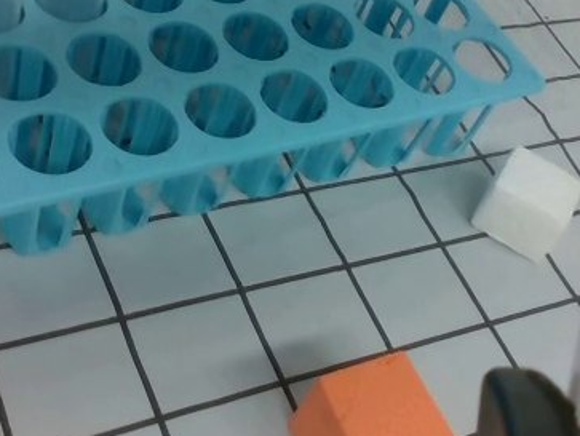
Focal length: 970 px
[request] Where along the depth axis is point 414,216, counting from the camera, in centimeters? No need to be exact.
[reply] 44
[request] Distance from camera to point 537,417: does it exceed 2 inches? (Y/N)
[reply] Y
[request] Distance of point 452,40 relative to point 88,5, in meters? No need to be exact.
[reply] 0.16
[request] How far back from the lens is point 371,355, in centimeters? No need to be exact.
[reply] 38
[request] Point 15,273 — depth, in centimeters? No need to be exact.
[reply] 35
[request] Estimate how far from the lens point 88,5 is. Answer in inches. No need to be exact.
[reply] 14
